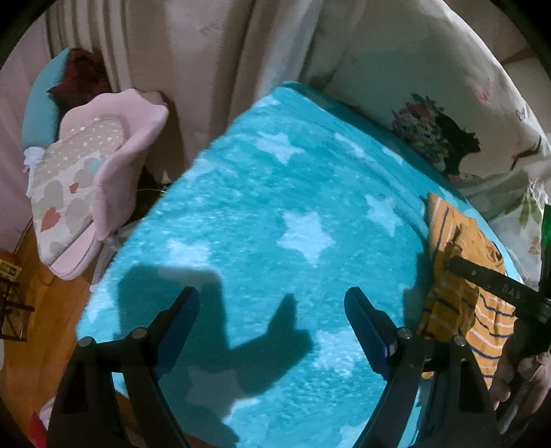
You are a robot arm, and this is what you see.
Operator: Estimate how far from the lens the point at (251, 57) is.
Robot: approximately 271 mm
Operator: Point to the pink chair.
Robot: (116, 157)
